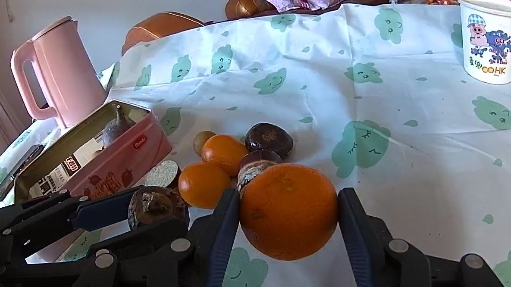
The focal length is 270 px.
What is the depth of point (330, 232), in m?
0.108
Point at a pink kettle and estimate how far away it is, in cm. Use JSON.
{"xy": [64, 71], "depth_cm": 38.5}
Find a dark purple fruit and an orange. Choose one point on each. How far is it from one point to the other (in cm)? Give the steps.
Dark purple fruit: pixel (263, 135), depth ≈ 21.6 cm
Orange: pixel (287, 211), depth ≈ 10.3 cm
Gap across the image ≈ 3.3 cm
Depth gap = 21.6 - 10.3 = 11.3 cm
Total distance = sqrt(gap across the image^2 + depth gap^2) = sqrt(3.3^2 + 11.3^2) = 11.8 cm
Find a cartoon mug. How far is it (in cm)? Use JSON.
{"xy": [495, 24], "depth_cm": 20.8}
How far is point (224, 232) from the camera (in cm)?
9.0
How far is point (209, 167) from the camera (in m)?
0.186
